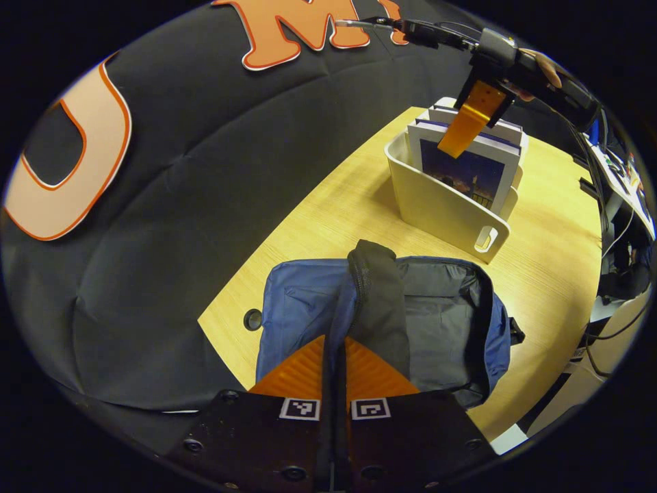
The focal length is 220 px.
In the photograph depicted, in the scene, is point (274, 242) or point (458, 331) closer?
point (458, 331)

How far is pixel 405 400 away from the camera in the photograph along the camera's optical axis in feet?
0.20

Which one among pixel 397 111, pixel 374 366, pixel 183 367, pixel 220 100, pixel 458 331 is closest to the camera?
pixel 374 366

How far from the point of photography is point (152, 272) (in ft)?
1.00

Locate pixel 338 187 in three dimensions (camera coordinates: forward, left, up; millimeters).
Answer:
(565, -27, 177)

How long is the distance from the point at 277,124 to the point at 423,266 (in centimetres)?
39.6

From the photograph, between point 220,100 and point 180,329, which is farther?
point 180,329

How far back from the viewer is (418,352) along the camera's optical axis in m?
0.30

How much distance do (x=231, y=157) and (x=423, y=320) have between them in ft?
1.48

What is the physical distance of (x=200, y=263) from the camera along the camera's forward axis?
1.321 feet

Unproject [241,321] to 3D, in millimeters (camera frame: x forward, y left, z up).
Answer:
(459, 205, -200)

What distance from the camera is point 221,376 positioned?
424 millimetres

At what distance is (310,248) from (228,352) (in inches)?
13.99

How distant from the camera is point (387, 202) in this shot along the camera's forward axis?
502 millimetres

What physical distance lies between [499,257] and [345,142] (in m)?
0.51

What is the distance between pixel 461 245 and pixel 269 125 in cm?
44.7

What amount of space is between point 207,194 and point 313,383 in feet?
1.19

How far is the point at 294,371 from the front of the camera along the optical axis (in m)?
0.09

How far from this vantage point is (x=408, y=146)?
1.149 ft

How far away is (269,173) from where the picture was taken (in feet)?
1.36

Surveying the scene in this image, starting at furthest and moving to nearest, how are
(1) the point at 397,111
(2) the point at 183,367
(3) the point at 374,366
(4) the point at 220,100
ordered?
(1) the point at 397,111
(2) the point at 183,367
(4) the point at 220,100
(3) the point at 374,366

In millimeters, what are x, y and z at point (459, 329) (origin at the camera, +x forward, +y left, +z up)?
(298, -222, -159)

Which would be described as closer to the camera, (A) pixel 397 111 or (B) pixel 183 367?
(B) pixel 183 367
